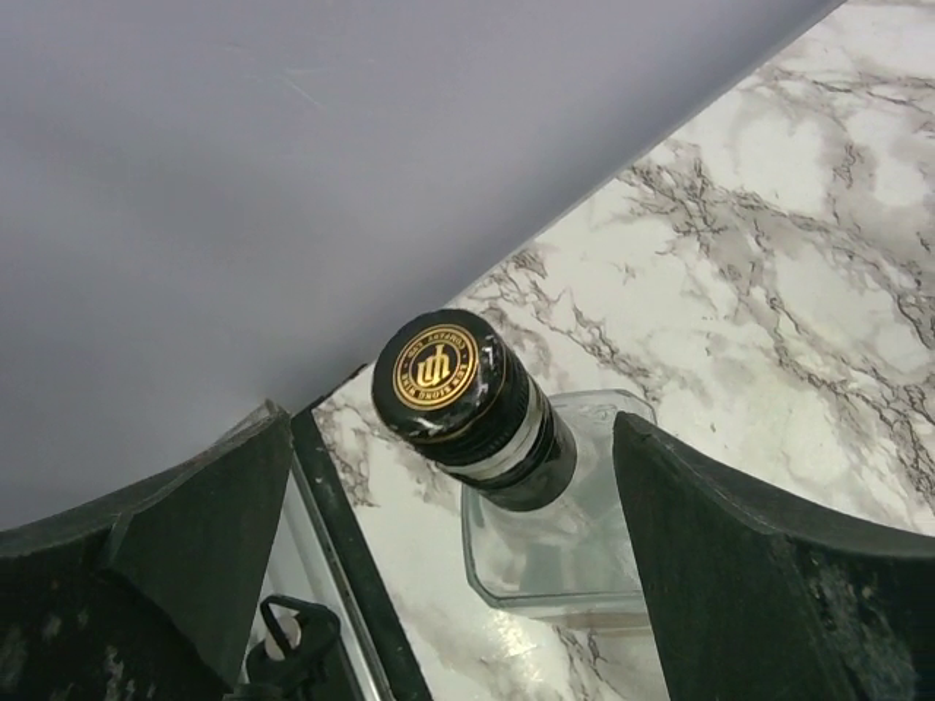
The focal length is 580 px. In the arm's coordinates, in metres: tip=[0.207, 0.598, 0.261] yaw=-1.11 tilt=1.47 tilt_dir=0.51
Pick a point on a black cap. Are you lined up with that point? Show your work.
Black cap: at (455, 386)
Spot straight below the gripper: (449, 429)
Error right in the picture ≈ 0.019 m
Error up in the picture ≈ -0.013 m (measured in the arm's xy plane; from this camera angle, the point appears above the landing spot)
Picture right, in the arm's axes = (cos(yaw), sin(yaw)) = (cos(-1.11), sin(-1.11)) = (0.445, -0.896)
Picture up, in the arm's axes = (-sin(yaw), cos(yaw)) = (0.896, 0.445)
Move = error right * picture right + error up * picture up = 0.019 * (0.445, -0.896) + (-0.013) * (0.896, 0.445) = (-0.003, -0.023) m
New position = tip + move = (0.207, 0.598) + (-0.003, -0.023) = (0.204, 0.575) m
Distance to move = sqrt((-0.003)^2 + (-0.023)^2) = 0.023 m
Lined up (within 0.02 m)? 0.023 >= 0.02, so no
